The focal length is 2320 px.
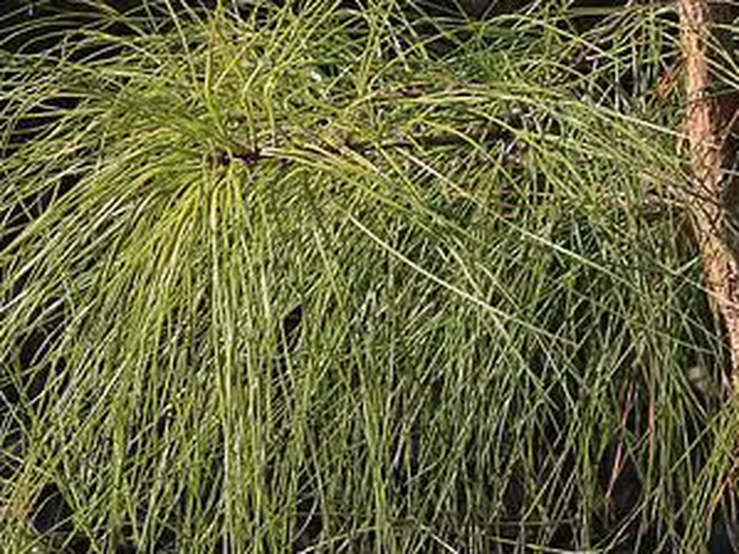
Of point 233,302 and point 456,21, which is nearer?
point 233,302

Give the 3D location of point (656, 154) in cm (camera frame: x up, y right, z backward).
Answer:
(5, 11, -90)

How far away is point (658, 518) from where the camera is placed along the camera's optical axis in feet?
3.58

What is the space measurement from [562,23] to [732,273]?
18 centimetres

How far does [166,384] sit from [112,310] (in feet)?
0.29

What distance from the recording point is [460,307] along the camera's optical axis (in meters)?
0.99

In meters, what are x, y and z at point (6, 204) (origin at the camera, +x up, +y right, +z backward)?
(0.03, -0.15, -0.98)

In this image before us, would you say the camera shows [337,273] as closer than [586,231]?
Yes

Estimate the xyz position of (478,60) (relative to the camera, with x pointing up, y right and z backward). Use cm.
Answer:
(9, 5, -99)

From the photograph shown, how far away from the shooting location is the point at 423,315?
41.4 inches

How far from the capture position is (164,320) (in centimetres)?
87

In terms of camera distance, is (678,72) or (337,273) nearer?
(337,273)

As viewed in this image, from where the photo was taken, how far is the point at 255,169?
867 millimetres

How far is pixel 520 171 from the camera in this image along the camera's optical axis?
1016 mm

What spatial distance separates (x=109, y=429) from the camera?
0.92 m

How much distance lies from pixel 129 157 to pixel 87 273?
8cm

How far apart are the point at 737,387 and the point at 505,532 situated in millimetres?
1777

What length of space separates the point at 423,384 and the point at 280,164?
241 mm

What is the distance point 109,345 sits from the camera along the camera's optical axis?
0.88 metres

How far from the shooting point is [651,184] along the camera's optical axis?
0.93 meters

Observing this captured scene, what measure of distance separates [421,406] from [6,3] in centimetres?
234
